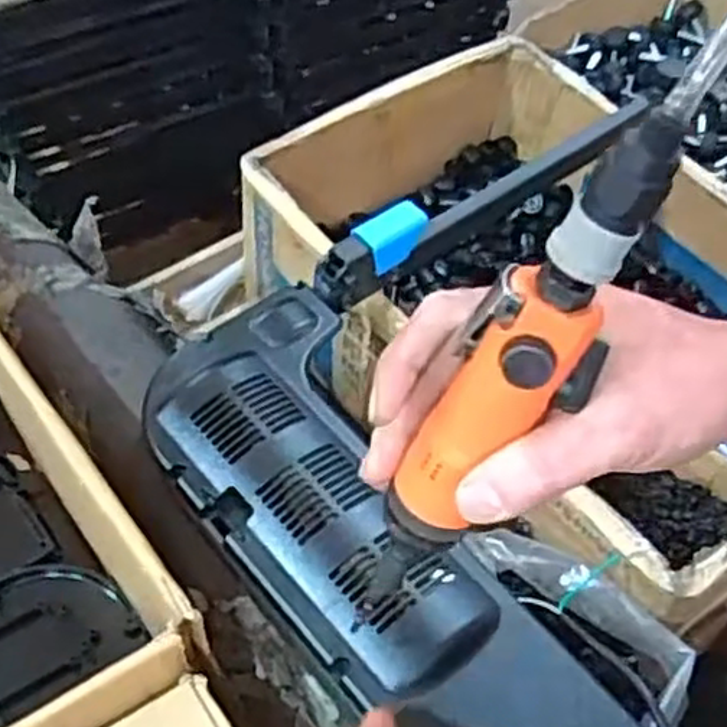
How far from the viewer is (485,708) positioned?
51.1cm

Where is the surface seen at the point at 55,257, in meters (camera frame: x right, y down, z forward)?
(-0.250, -0.086, 0.757)

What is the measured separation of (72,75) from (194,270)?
2.286ft

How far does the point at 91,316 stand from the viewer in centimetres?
71.3

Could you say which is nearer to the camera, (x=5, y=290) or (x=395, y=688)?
(x=395, y=688)

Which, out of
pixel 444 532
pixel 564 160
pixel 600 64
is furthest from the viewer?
pixel 600 64

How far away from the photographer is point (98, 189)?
1.673 meters

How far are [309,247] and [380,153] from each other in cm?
19.3

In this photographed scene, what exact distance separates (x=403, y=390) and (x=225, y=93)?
1393mm

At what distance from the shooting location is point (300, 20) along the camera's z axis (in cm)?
164.0

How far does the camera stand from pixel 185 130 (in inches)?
66.42

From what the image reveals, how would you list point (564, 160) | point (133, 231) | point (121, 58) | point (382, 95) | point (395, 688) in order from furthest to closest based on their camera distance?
point (133, 231) → point (121, 58) → point (382, 95) → point (564, 160) → point (395, 688)

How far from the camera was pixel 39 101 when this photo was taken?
60.99 inches

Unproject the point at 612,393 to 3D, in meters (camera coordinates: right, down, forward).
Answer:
(0.092, 0.011, 0.356)

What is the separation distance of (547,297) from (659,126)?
0.222 feet

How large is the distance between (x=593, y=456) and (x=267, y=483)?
0.260 meters

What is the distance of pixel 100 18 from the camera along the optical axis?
148.1 centimetres

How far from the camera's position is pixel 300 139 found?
0.849 metres

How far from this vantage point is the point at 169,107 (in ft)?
5.444

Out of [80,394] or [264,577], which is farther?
[80,394]

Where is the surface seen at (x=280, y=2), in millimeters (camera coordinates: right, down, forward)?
(-138, -590, 1582)

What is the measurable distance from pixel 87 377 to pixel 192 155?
3.685 feet

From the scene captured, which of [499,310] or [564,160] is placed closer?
[499,310]
